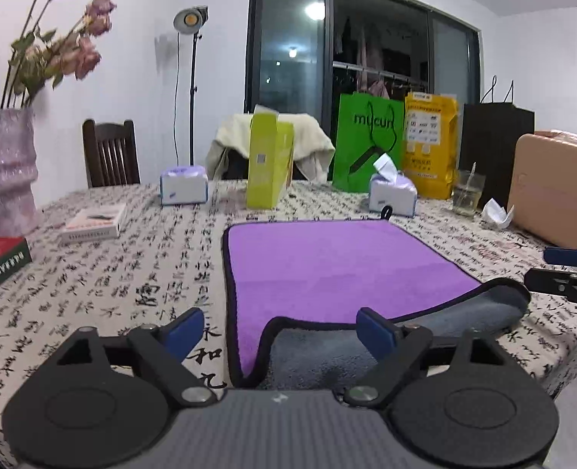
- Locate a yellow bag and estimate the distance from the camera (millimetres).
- (429, 143), 737 millimeters
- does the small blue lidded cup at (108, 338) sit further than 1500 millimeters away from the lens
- I can't spot any small blue lidded cup.
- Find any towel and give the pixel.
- (332, 269)
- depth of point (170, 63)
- 1550 millimeters.
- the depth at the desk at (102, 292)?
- 246 millimeters, roughly.
